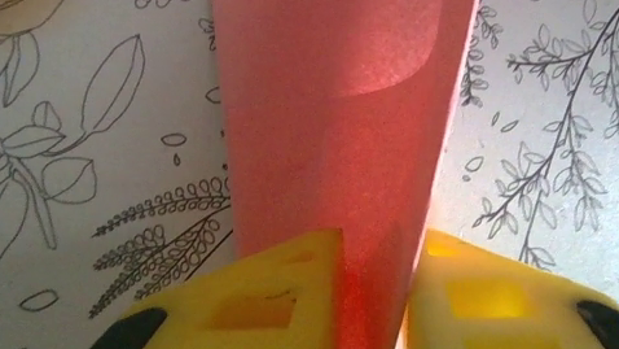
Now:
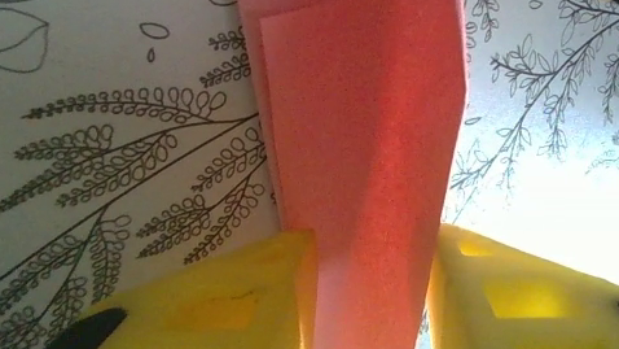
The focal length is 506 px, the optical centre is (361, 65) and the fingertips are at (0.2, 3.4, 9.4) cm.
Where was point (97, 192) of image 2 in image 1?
[165, 282]
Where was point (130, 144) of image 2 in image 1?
[180, 236]
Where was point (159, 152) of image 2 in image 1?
[207, 236]
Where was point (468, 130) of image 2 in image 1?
[508, 137]
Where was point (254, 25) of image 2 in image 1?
[250, 108]
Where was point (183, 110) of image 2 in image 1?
[216, 197]
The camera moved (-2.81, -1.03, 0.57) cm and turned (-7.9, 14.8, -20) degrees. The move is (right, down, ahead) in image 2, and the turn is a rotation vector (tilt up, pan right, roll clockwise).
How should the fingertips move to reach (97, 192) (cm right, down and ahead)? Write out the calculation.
Match in image 1: (165, 282)
Lens distortion: small
With the camera's turn undone = (165, 282) rotated by (7.9, -14.8, 20) degrees = (-54, 121)
Parallax in x = -54 - 97 = -151 px
Pixels from centre = -54 - 361 = -415 px
Depth = (focal length · move right - pixels from centre · move ahead) / parallax = (506 · (-2.81) - (-415) · 0.57) / (-151) = (-1421.86 - (-236.55)) / (-151) = -1185.31 / (-151) = 7.8 cm
Right of the camera = (x - centre x) · depth / focal length = (97 - 361) · 7.8 / 506 = -4.1 cm
Down from the camera = (y - centre y) · depth / focal length = (192 - 65) · 7.8 / 506 = 2.0 cm
From the fingertips = (right, down, depth) - fingertips = (-4.1, 2.0, 7.8) - (0.2, 3.4, 9.4) = (-4.3, -1.4, -1.6) cm
Would closing now pinch that exact spot? no
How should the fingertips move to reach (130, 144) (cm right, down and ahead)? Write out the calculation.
Match in image 1: (180, 236)
Lens distortion: small
With the camera's turn undone = (180, 236) rotated by (7.9, -14.8, 20) degrees = (-20, 78)
Parallax in x = -20 - 130 = -150 px
Pixels from centre = -20 - 361 = -381 px
Depth = (focal length · move right - pixels from centre · move ahead) / parallax = (506 · (-2.81) - (-381) · 0.57) / (-150) = (-1421.86 - (-217.17)) / (-150) = -1204.69 / (-150) = 8.0 cm
Right of the camera = (x - centre x) · depth / focal length = (130 - 361) · 8.0 / 506 = -3.7 cm
Down from the camera = (y - centre y) · depth / focal length = (144 - 65) · 8.0 / 506 = 1.2 cm
From the fingertips = (right, down, depth) - fingertips = (-3.7, 1.2, 8.0) - (0.2, 3.4, 9.4) = (-3.9, -2.2, -1.4) cm
Would closing now pinch that exact spot? no
